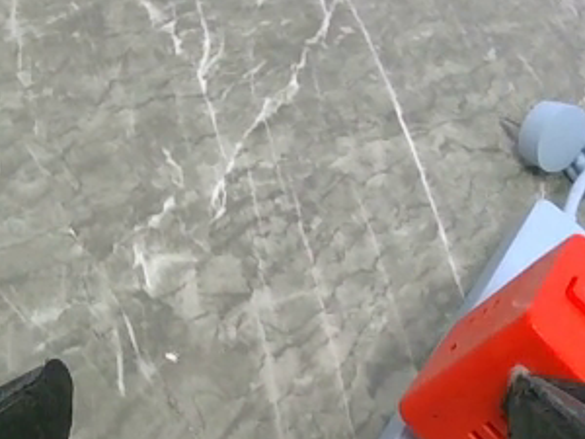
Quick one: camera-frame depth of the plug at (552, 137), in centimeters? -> 40.0
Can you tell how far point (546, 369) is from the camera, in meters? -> 0.200
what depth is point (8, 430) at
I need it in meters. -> 0.120
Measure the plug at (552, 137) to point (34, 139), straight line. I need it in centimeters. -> 25.7
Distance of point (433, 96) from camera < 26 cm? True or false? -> False.
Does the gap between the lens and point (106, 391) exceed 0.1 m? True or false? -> True.
